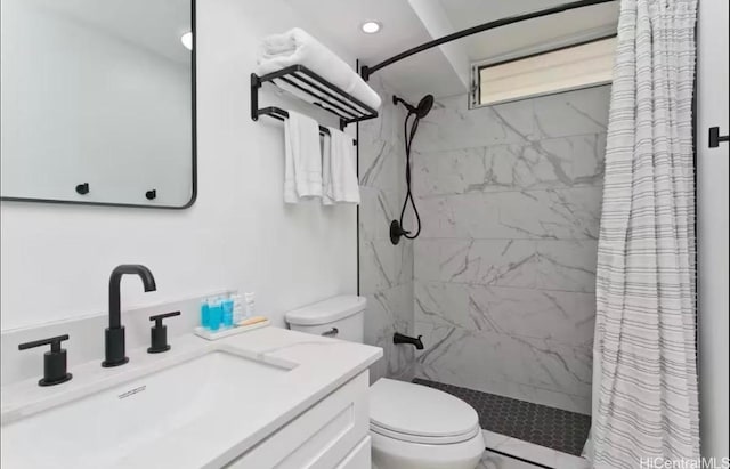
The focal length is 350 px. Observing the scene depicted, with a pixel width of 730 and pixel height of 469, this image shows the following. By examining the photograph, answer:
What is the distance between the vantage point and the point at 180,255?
3.47 feet

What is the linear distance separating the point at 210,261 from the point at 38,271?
428 mm

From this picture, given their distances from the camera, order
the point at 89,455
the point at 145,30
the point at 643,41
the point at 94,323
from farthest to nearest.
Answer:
1. the point at 643,41
2. the point at 145,30
3. the point at 94,323
4. the point at 89,455

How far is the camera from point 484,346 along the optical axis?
93.4 inches

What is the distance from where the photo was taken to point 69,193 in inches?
32.7

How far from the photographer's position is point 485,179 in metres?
2.35

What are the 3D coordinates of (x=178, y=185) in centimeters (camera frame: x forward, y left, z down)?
(106, 57, -15)

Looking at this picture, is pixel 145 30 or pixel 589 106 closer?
pixel 145 30

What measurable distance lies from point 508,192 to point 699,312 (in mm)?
1249

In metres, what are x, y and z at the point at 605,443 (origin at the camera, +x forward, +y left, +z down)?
(1.36, -0.95, 0.82)

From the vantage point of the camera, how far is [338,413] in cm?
84

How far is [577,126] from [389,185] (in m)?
1.19

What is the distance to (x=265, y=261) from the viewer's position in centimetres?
135

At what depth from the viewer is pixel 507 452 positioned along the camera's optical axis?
5.79ft

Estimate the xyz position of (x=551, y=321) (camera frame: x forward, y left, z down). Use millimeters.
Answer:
(2162, -1166, 542)

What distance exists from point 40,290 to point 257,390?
549 mm

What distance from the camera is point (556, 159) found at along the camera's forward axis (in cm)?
214

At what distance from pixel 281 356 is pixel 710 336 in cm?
121

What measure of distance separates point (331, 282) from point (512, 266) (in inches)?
49.8

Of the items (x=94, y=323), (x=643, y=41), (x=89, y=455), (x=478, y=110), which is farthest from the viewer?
(x=478, y=110)

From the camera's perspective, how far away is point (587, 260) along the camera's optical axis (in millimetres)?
2057

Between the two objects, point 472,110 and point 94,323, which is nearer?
point 94,323
